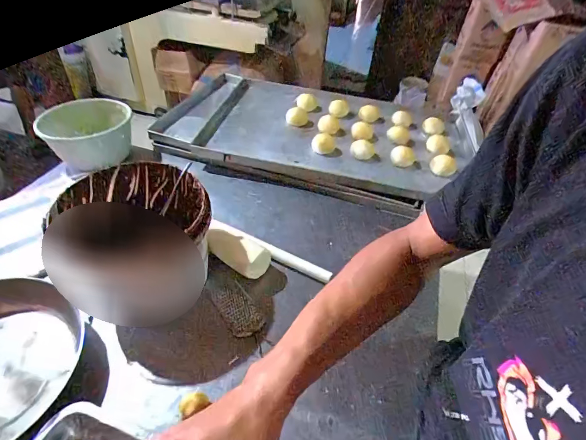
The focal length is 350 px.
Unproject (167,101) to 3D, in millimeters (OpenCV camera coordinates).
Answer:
(-891, -845, 2482)

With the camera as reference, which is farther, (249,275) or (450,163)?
(450,163)

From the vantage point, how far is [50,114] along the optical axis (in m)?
0.837

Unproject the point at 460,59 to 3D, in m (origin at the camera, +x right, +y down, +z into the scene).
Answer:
(1.012, -0.970, 2.110)

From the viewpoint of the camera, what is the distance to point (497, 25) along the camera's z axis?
195.9 centimetres

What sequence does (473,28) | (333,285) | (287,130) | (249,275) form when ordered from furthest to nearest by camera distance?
(473,28), (287,130), (249,275), (333,285)

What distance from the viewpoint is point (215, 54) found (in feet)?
7.546

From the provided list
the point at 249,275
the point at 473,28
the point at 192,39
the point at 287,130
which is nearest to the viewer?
the point at 249,275

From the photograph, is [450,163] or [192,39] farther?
[192,39]

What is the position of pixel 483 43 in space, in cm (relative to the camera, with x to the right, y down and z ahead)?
(108.6, -100.7, 198.4)

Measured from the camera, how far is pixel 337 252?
756mm

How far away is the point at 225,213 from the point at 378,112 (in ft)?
2.147

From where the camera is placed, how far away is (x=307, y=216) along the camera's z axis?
794mm

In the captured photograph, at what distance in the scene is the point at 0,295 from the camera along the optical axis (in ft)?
1.792

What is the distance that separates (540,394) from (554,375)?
18mm

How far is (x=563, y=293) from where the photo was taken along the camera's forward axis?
0.204m

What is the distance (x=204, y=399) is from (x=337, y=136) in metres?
0.734

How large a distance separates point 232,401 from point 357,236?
553 millimetres

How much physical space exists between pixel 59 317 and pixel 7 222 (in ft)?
1.042

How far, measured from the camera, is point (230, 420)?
0.245 m

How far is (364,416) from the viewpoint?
48.6 centimetres

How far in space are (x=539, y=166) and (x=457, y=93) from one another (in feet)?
5.778

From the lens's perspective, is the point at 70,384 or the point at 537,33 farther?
the point at 537,33
